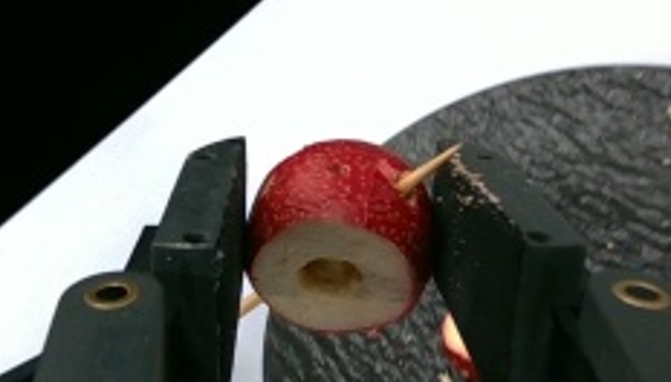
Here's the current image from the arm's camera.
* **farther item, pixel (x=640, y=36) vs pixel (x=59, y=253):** Pixel (x=59, y=253).
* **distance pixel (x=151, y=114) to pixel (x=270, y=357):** 13.1 in.
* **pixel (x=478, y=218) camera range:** 3.4 in.
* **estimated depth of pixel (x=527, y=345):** 3.1 in.
